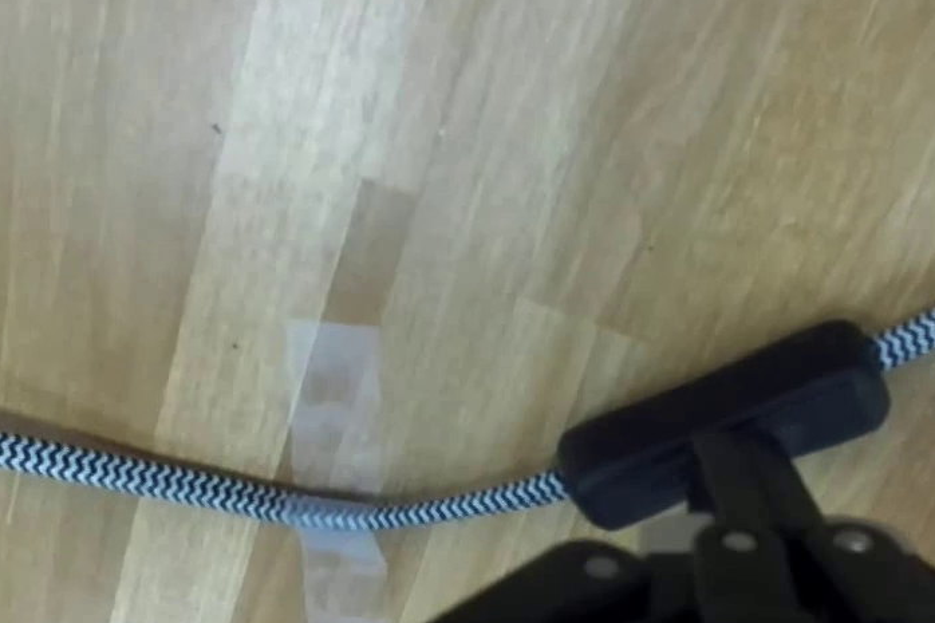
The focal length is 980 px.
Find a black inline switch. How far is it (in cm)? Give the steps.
Location: (800, 394)
Endpoints: (568, 492), (879, 362)
Apparent span = √((879 − 568)² + (492 − 362)²) = 337 px
Physical span ≈ 5.6 cm
Depth = focal length × physical span / apparent span = 980 × 5.6 / 337 = 16.3 cm
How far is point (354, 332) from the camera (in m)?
0.18
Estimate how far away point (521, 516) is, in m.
0.19
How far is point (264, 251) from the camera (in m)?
0.18
